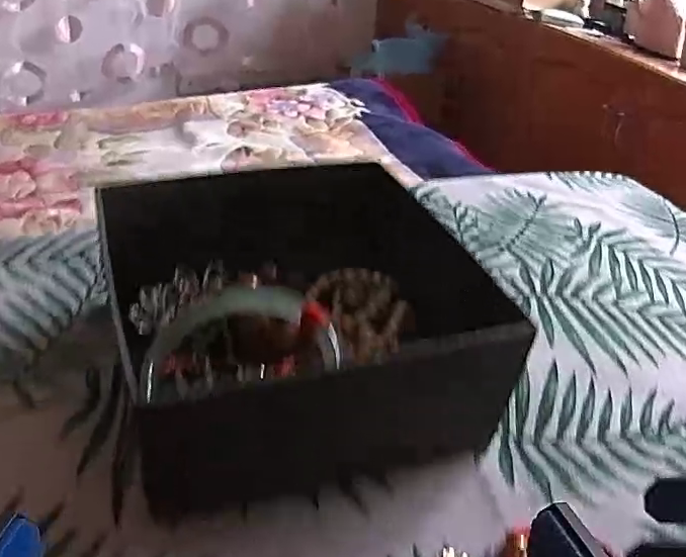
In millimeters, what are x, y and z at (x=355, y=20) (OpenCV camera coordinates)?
(61, -955, 2165)

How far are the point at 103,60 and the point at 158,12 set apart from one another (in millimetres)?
238

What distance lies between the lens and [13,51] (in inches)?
66.24

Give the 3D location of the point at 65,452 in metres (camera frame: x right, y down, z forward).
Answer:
(-0.096, 0.060, 0.195)

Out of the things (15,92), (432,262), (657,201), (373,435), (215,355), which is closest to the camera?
(373,435)

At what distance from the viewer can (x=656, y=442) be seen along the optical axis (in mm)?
233

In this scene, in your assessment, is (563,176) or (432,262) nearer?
(432,262)

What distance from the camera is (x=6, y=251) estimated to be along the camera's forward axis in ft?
0.963

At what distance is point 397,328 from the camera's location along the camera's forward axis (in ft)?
0.785

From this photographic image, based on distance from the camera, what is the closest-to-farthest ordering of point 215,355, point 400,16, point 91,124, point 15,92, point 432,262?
point 215,355 < point 432,262 < point 91,124 < point 15,92 < point 400,16

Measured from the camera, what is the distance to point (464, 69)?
6.109 ft

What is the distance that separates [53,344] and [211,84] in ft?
6.539

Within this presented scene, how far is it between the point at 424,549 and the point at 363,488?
0.030 metres

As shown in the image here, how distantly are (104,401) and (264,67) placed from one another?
2.057 metres

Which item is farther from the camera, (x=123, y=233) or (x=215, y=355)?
(x=123, y=233)

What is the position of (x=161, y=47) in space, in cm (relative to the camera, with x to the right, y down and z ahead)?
(-58.9, -78.9, 192.6)

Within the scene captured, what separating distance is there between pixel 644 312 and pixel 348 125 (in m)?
1.067

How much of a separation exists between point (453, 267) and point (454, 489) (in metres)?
0.082

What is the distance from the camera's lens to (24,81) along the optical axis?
1.752 metres

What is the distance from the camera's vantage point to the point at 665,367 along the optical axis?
275 millimetres

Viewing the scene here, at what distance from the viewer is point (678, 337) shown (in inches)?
11.74

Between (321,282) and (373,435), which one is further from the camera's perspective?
(321,282)

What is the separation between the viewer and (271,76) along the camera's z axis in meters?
2.140
